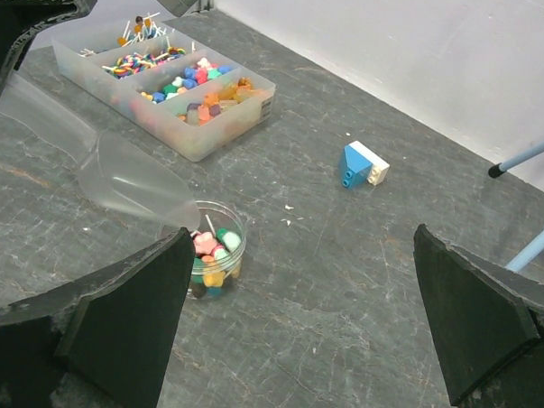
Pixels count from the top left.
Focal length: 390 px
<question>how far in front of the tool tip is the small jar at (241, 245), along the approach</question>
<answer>0.114m</answer>
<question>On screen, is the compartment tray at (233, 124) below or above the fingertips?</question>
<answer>above</answer>
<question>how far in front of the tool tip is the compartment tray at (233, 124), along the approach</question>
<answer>0.333m</answer>
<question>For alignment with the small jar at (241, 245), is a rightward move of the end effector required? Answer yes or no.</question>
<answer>no</answer>
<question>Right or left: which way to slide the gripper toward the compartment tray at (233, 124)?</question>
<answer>left</answer>
